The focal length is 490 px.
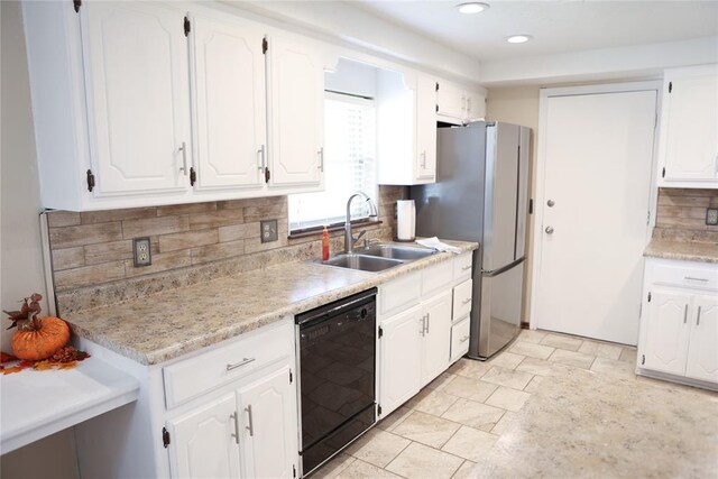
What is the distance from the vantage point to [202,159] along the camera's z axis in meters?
1.98

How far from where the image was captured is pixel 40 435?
1387 millimetres

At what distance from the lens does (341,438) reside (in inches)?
95.0

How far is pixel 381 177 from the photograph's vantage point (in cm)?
351

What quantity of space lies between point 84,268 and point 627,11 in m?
2.96

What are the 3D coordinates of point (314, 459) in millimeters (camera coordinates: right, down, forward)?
(-202, 1004, 2252)

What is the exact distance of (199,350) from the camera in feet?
5.45

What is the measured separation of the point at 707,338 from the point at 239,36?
3230 millimetres

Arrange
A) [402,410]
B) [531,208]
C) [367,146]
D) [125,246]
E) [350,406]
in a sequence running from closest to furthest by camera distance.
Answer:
[125,246], [350,406], [402,410], [367,146], [531,208]

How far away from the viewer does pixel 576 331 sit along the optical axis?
13.9 ft

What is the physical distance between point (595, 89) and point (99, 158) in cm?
368

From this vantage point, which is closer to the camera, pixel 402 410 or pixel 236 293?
pixel 236 293

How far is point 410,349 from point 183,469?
1.53m

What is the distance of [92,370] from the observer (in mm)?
1664

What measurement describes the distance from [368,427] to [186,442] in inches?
46.6

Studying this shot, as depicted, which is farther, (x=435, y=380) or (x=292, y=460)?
(x=435, y=380)

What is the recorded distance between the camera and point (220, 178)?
2053 mm

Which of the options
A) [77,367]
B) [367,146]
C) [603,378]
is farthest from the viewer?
[367,146]

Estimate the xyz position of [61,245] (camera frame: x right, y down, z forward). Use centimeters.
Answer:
(-113, 2, 187)

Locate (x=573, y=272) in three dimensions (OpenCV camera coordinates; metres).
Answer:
(1.83, 0.28, 4.19)

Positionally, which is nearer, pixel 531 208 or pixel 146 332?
pixel 146 332

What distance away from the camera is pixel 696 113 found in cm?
327

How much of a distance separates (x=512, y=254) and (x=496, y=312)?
487 millimetres
